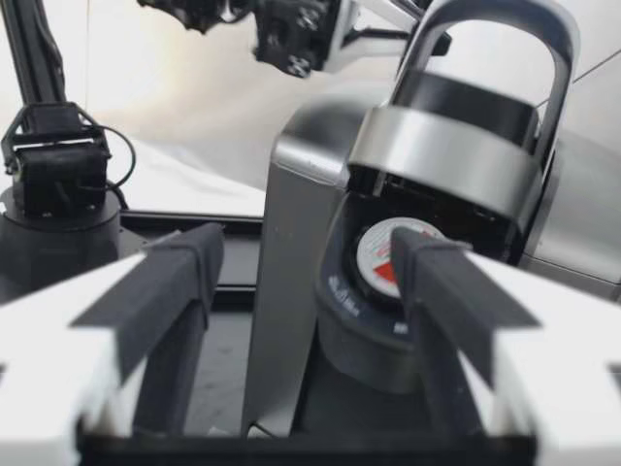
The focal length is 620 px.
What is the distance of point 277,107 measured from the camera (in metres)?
0.93

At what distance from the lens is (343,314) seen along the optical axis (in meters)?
0.31

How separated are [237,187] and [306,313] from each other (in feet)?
1.81

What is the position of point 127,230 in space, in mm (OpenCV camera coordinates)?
(-220, -14, 754)

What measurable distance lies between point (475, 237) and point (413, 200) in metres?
0.04

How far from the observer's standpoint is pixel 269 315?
0.47m

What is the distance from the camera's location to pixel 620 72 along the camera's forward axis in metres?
0.85

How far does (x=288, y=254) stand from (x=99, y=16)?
636 millimetres

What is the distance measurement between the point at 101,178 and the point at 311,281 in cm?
30.3

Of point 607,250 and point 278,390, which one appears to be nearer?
point 607,250

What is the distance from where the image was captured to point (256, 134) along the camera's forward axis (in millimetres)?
956

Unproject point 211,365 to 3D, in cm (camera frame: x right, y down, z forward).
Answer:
(-9.7, 12.4, 62.1)

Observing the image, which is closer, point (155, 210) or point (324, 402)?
point (324, 402)

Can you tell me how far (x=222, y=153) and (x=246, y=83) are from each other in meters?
0.12

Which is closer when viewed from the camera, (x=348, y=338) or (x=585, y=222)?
(x=348, y=338)

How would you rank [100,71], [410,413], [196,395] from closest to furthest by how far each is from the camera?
1. [410,413]
2. [196,395]
3. [100,71]

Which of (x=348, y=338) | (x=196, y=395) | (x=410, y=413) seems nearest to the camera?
(x=348, y=338)

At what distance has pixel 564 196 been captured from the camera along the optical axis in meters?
0.39

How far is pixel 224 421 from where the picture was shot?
0.56 meters

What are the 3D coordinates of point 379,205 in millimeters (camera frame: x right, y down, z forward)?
(40, -20, 343)

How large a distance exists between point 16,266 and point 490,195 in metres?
0.48

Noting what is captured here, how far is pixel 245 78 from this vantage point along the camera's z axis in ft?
3.00

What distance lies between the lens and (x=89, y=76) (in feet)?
3.08
